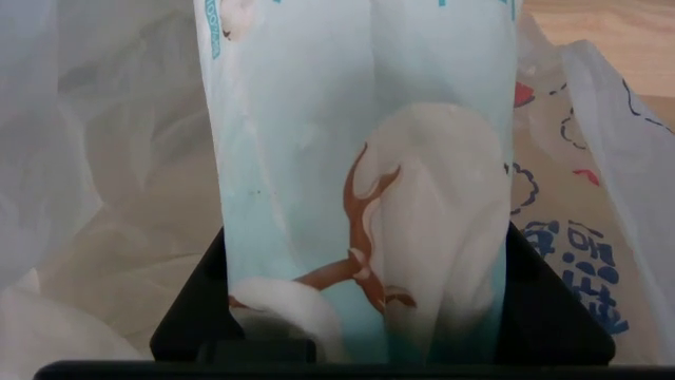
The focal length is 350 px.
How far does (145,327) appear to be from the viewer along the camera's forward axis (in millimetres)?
160

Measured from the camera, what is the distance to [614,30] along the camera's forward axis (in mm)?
374

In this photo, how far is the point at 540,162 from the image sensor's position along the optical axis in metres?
0.210

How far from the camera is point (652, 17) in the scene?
357 mm

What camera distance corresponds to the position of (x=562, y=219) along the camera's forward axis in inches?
7.73

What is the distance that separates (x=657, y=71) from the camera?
380 mm

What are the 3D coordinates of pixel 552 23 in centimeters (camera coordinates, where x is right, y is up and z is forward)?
(24.7, 18.9, 39.1)

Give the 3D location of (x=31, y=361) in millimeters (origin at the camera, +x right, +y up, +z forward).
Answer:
(-137, -77, 155)

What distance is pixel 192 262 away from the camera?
18.9cm

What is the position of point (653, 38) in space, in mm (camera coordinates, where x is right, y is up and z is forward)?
(339, 160, 366)

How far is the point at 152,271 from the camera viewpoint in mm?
180

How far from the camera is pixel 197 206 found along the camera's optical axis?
0.658 feet
